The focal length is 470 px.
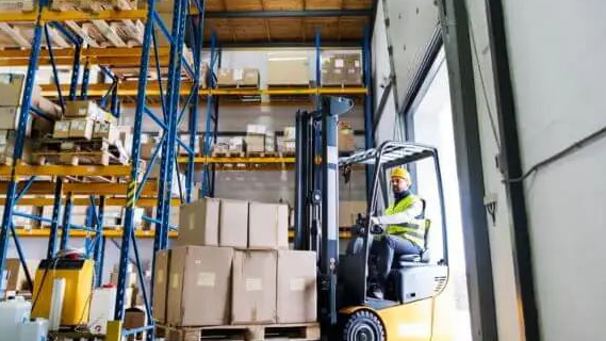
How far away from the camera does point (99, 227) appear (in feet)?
28.4

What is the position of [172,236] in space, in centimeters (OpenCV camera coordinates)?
(-327, 163, 1147)

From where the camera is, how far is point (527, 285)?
11.1ft

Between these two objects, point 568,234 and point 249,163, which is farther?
point 249,163

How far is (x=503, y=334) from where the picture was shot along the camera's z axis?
397 centimetres

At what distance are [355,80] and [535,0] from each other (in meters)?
9.17

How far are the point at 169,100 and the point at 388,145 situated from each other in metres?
3.83

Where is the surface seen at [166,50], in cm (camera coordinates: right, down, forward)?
(-231, -203, 772)

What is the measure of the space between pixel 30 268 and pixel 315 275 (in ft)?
25.5

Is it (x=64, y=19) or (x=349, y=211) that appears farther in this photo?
(x=349, y=211)

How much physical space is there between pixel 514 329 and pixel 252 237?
2379 mm

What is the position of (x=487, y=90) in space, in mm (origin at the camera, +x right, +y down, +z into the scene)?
(1573, -692, 4088)

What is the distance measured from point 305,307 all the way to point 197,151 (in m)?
8.11

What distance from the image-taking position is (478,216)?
4.28 m

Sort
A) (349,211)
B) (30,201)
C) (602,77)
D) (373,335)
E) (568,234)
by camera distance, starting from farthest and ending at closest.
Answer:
1. (349,211)
2. (30,201)
3. (373,335)
4. (568,234)
5. (602,77)

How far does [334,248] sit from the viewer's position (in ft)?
16.5

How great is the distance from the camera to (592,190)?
103 inches

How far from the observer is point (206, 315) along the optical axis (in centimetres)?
421

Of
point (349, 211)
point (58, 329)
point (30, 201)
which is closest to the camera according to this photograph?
point (58, 329)

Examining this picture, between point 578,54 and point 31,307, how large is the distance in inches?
268

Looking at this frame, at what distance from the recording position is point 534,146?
3.33 m

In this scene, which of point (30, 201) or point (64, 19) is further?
point (30, 201)

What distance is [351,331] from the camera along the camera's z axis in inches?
183
